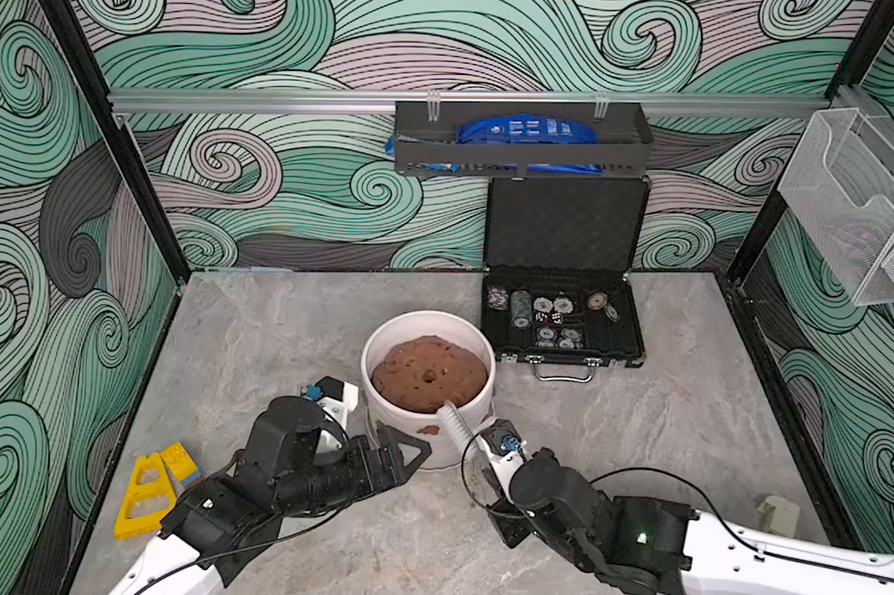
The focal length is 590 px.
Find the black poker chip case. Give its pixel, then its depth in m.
(557, 292), 1.185 m
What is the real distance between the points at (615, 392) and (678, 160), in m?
0.442
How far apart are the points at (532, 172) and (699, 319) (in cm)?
50.5
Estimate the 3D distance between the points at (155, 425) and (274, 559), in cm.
33.2
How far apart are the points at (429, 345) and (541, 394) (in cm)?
22.9
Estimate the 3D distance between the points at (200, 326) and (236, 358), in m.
0.118
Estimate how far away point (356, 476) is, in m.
0.643
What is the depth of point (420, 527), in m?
0.888
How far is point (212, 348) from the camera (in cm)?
111.2
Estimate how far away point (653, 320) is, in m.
1.157
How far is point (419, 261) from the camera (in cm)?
125.8
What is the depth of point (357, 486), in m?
0.642
